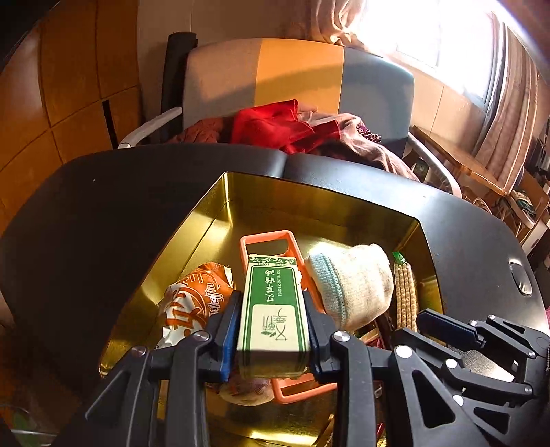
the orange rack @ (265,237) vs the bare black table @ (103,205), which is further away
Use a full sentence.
Between the orange rack @ (265,237) and the bare black table @ (103,205), the one lying at greater depth is the bare black table.
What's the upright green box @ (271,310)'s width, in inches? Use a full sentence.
The real-world width of the upright green box @ (271,310) is close to 1.2 in.
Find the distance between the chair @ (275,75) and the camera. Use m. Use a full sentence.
From the viewpoint of this photo, the chair @ (275,75) is 0.715 m away.
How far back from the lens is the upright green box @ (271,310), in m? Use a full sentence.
Looking through the camera, the upright green box @ (271,310) is about 0.092 m away.
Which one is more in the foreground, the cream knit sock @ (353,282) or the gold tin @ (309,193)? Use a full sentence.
Depth-wise, of the cream knit sock @ (353,282) and the gold tin @ (309,193), the nearer is the cream knit sock.
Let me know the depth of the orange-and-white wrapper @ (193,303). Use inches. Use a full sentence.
From the lens, the orange-and-white wrapper @ (193,303) is about 4.9 in away.
